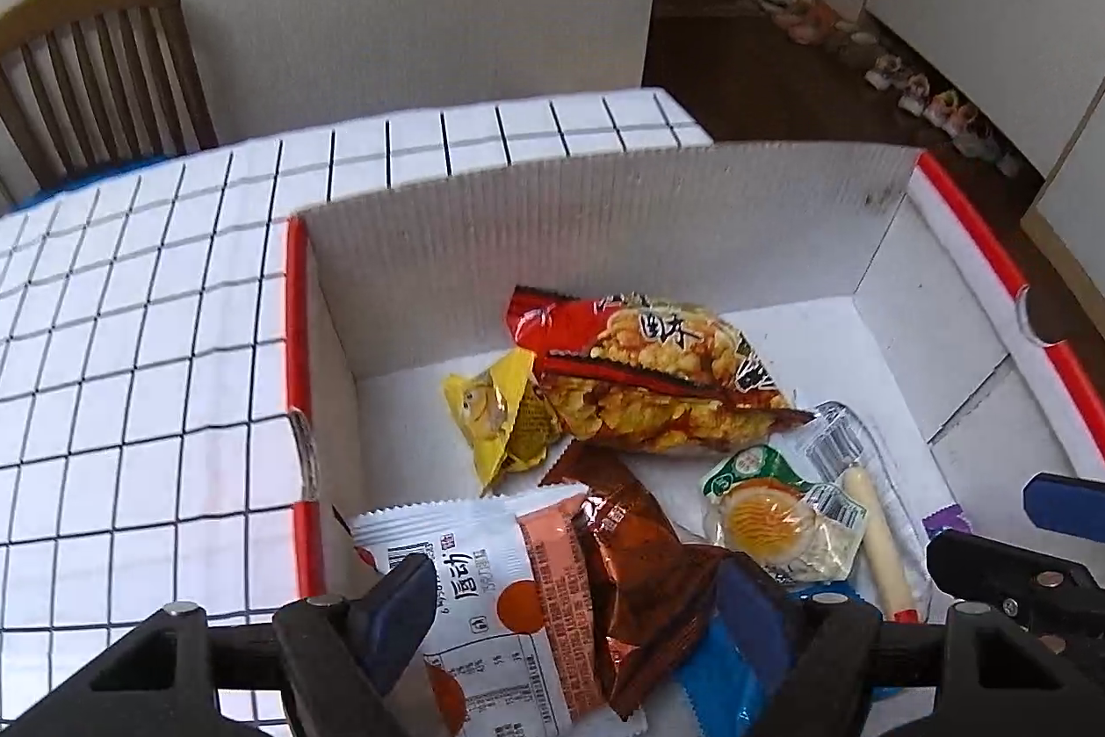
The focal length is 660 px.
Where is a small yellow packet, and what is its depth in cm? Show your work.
Pixel: (509, 428)
Endpoints: (486, 371), (526, 468)
Size in pixels = sqrt((526 - 486)**2 + (468 - 371)**2) = 105 px
True size ~ 4.3 cm
Depth = focal length * true size / size in pixels = 660 * 4.3 / 105 = 27.0 cm
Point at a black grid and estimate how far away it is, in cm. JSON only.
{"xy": [84, 412], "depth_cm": 28.6}
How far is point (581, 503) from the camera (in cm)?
21.8
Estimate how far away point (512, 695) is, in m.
0.194
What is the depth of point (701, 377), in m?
0.233
